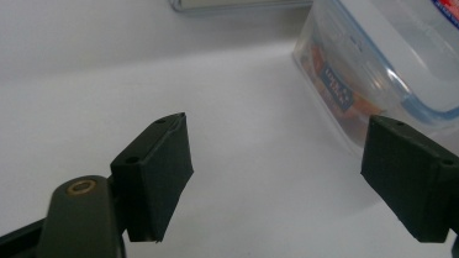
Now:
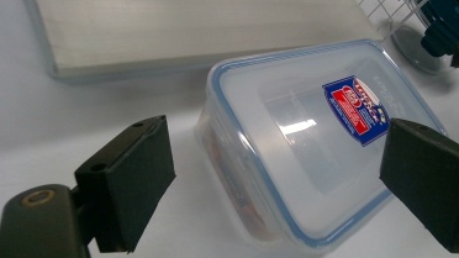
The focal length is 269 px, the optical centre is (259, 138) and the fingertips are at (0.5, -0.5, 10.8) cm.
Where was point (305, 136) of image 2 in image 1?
[414, 30]
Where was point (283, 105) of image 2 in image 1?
[389, 4]
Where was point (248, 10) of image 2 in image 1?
out of view
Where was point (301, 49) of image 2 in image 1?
out of view
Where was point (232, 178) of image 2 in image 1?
[337, 81]
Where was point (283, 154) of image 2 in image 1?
[395, 40]
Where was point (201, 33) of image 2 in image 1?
out of view
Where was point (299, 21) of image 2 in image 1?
out of view
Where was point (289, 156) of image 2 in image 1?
[401, 42]
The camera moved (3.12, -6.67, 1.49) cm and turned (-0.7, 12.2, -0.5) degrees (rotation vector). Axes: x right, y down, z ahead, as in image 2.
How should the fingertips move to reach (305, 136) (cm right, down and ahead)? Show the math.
Same point in image 1: (414, 30)
Lens distortion: small
Corrected for the turn = (414, 30) rotated by (0.7, -12.2, 0.5) degrees = (346, 37)
Shift in y = 37 - 136 = -99 px
Pixels from centre = 37 - 138 = -101 px
Depth = (focal length × move down - pixels from centre × move ahead) / shift = (269 × (-6.67) - (-101) × 1.49) / (-99) = (-1794.23 - (-150.49)) / (-99) = -1643.74 / (-99) = 16.6 cm
Right of the camera = (x - centre x) × depth / focal length = (305 - 259) × 16.6 / 269 = 2.8 cm
Down from the camera = (y - centre y) × depth / focal length = (136 - 138) × 16.6 / 269 = -0.1 cm
From the fingertips = (right, down, depth) - fingertips = (2.8, -0.1, 16.6) - (0.5, -0.5, 10.8) = (2.3, 0.4, 5.8) cm
If I closed now, would that point be between the fingertips? no
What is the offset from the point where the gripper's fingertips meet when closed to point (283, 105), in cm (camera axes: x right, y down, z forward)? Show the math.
Same point in image 1: (389, 4)
Lens distortion: small
Corrected for the turn = (389, 4) rotated by (0.7, -12.2, 0.5) degrees = (326, 11)
Shift in y = 11 - 105 = -94 px
Pixels from centre = 11 - 138 = -127 px
Depth = (focal length × move down - pixels from centre × move ahead) / shift = (269 × (-6.67) - (-127) × 1.49) / (-94) = (-1794.23 - (-189.23)) / (-94) = -1605 / (-94) = 17.1 cm
Right of the camera = (x - centre x) × depth / focal length = (283 - 259) × 17.1 / 269 = 1.5 cm
Down from the camera = (y - centre y) × depth / focal length = (105 - 138) × 17.1 / 269 = -2.1 cm
From the fingertips = (right, down, depth) - fingertips = (1.5, -2.1, 17.1) - (0.5, -0.5, 10.8) = (1.0, -1.6, 6.3) cm
If I closed now, would that point be between the fingertips? no
